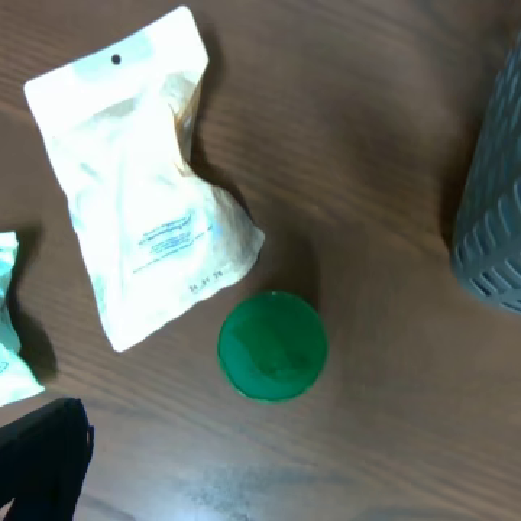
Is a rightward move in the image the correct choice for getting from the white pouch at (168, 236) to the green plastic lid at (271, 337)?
Yes
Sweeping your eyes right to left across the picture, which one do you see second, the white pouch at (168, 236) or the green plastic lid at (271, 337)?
The white pouch
